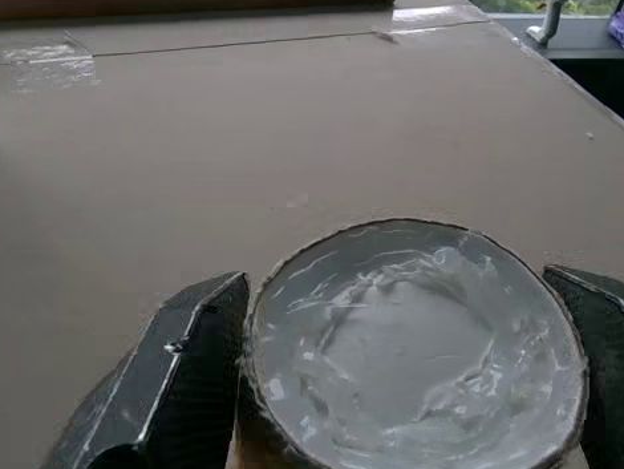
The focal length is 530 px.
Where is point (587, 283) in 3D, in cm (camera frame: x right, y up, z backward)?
(4.7, -0.8, -8.6)

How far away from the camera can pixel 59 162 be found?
23.5 cm

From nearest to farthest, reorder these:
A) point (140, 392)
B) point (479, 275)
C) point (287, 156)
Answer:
point (140, 392) → point (479, 275) → point (287, 156)

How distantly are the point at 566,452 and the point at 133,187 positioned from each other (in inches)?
7.75

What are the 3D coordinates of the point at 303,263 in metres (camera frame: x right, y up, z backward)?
(-0.002, -0.005, -0.096)

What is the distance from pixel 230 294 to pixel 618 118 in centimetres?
28.8

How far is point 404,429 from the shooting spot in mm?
74

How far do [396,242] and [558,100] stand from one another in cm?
25.8

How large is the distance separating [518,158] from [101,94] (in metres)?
0.216

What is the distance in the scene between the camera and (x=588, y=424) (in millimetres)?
81

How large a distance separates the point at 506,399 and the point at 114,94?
25.8cm

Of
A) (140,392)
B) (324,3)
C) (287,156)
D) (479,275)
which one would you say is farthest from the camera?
(324,3)

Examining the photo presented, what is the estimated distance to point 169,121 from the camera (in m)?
0.262

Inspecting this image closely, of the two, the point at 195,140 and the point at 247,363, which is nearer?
the point at 247,363

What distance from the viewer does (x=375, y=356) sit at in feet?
0.275

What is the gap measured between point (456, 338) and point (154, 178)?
17.6 centimetres

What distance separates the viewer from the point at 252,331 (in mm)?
86

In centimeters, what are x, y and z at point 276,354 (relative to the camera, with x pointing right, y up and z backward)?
(-0.5, -1.9, -8.3)

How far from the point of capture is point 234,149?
24.8 cm

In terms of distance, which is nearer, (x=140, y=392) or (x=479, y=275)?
(x=140, y=392)

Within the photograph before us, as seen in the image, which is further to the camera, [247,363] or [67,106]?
[67,106]

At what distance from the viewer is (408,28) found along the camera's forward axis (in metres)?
0.366

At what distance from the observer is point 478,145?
0.261 metres
